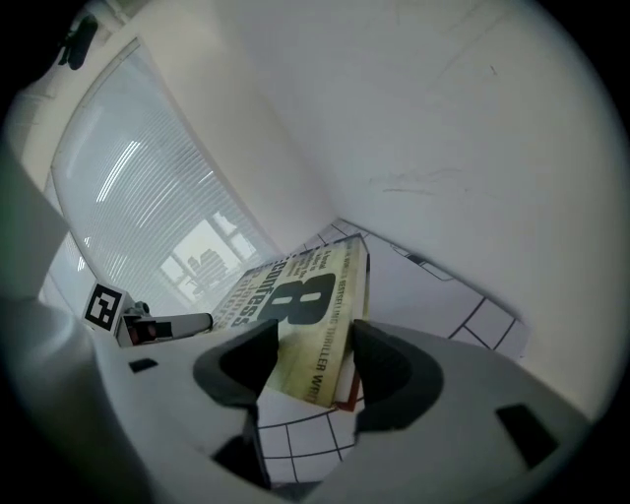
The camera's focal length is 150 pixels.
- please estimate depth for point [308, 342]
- Approximately 0.091 meters.
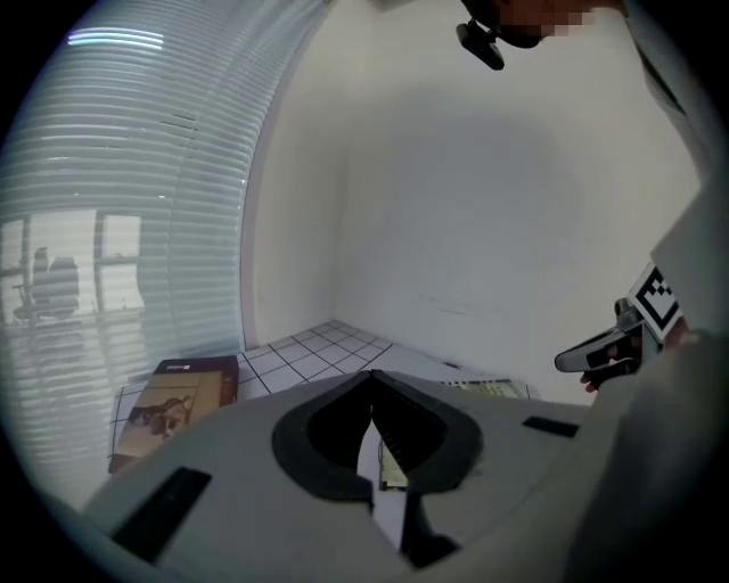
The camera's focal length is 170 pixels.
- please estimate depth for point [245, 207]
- Approximately 0.301 meters.
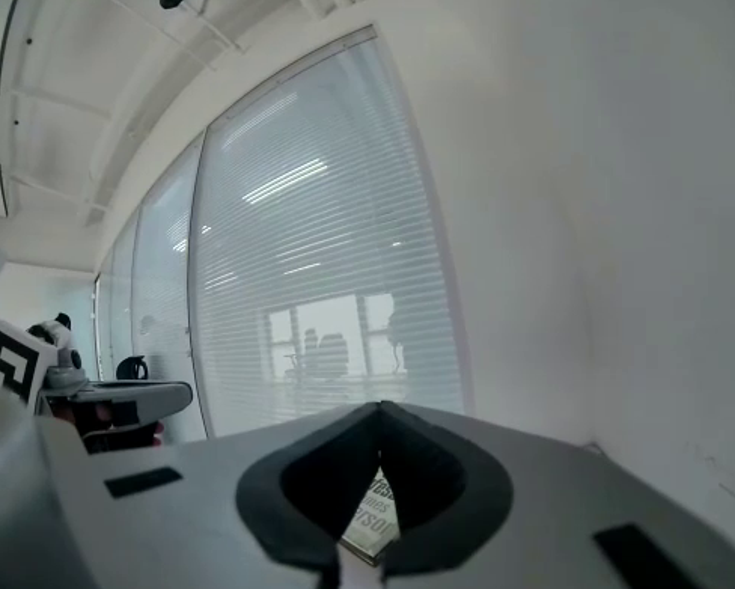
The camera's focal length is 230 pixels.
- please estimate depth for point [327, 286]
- Approximately 0.579 meters.
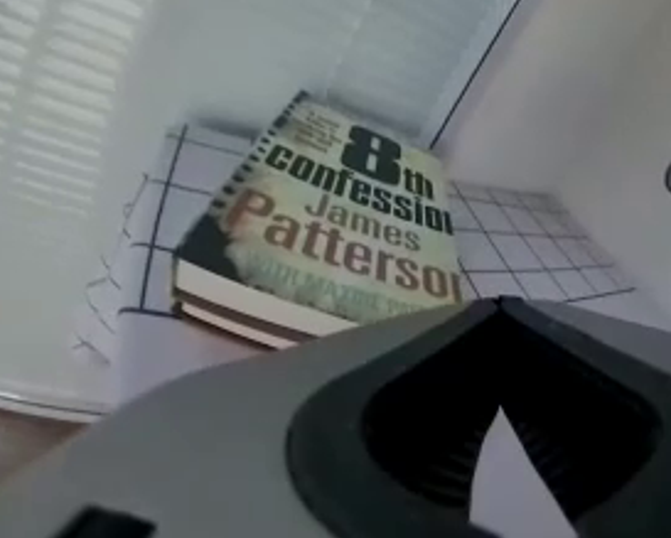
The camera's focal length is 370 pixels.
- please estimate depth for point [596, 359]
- Approximately 0.068 meters.
